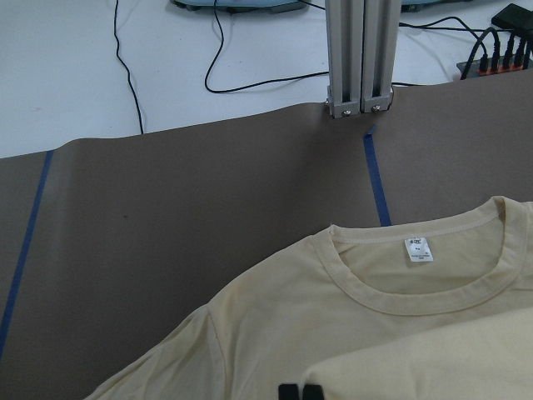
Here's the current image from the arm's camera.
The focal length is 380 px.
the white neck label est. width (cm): 2
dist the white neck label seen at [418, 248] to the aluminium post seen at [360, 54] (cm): 19
